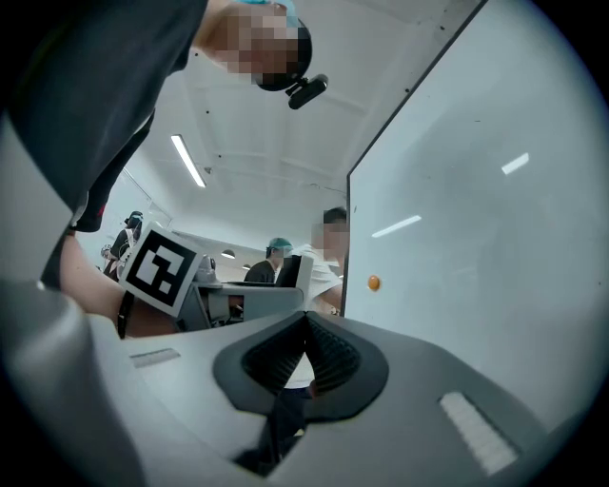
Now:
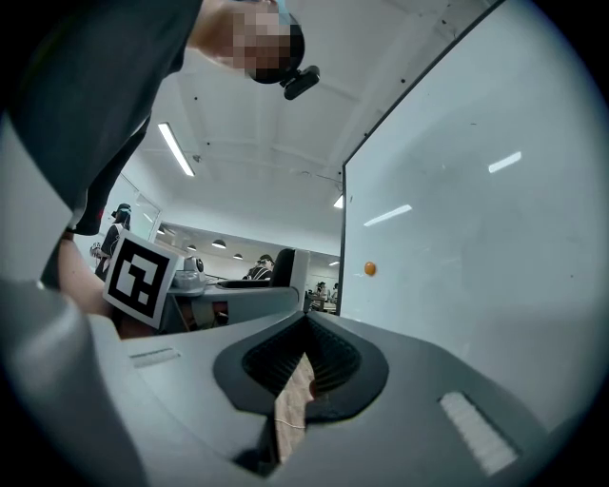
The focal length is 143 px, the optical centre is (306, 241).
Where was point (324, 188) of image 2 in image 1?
[333, 200]
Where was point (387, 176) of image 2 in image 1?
[392, 183]
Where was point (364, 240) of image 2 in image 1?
[369, 253]
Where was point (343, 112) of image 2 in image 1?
[349, 124]
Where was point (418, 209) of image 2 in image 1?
[425, 217]
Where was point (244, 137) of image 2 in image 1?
[254, 150]
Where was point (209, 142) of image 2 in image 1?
[221, 154]
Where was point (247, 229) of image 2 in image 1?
[256, 240]
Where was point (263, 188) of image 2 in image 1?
[272, 200]
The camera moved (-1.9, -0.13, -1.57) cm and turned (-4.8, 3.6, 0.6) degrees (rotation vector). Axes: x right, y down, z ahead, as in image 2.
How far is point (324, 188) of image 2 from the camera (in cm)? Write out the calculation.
Same point in image 1: (333, 200)
Lens distortion: small
Without the rotation = (333, 200) rotated by (4.8, -3.6, -0.6) degrees = (324, 187)
Shift in y = 187 - 188 = -1 px, too small to triangulate
Depth by eye ≈ 362.3 cm
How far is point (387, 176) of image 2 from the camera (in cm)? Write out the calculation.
Same point in image 1: (392, 183)
Lens distortion: too large to triangulate
Depth by eye ≈ 30.7 cm
